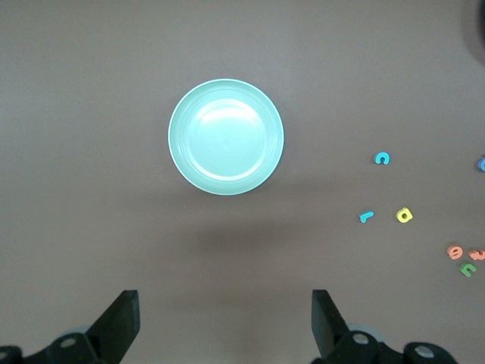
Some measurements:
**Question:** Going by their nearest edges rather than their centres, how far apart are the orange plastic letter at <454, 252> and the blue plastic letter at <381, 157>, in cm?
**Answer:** 21

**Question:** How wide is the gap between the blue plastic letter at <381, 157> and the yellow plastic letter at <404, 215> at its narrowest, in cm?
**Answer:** 9

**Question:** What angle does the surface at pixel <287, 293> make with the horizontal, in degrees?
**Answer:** 0

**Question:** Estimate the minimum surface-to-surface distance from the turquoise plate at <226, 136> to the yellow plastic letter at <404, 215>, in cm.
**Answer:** 25

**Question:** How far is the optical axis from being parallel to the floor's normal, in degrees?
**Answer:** 10

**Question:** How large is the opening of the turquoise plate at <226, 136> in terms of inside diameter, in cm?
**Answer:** 19

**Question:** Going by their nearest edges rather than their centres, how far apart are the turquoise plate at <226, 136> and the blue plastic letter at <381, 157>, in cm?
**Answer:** 17

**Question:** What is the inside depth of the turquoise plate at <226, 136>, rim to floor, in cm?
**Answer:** 2

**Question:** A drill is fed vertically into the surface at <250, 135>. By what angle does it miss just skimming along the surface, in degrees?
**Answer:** 88

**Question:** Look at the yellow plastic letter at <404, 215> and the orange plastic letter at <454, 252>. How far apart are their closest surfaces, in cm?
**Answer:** 10

